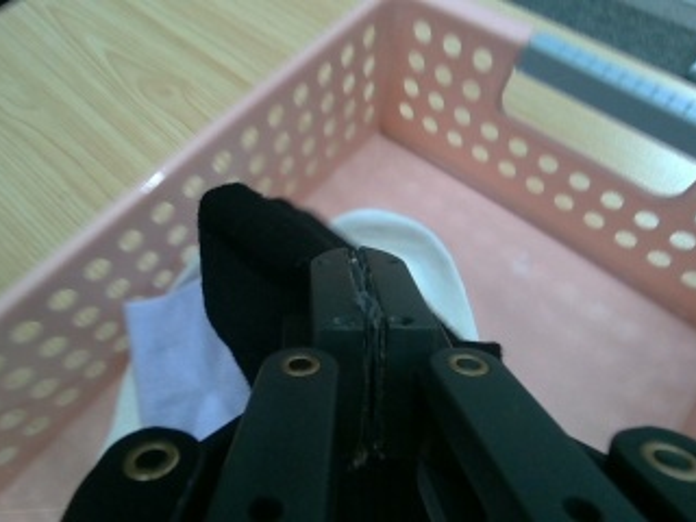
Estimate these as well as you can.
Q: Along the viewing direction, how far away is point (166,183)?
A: 161 mm
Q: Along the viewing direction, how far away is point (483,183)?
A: 248 mm
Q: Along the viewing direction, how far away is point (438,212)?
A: 247 mm
